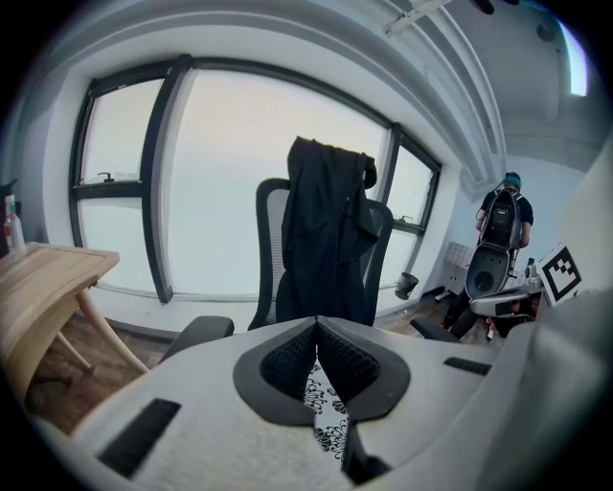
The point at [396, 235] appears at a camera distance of 129.8 cm.
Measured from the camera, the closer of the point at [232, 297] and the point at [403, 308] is the point at [232, 297].
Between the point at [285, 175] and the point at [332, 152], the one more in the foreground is the point at [332, 152].
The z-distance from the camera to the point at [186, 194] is 65.1 cm.
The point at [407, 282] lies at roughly 134.9 cm from the camera.
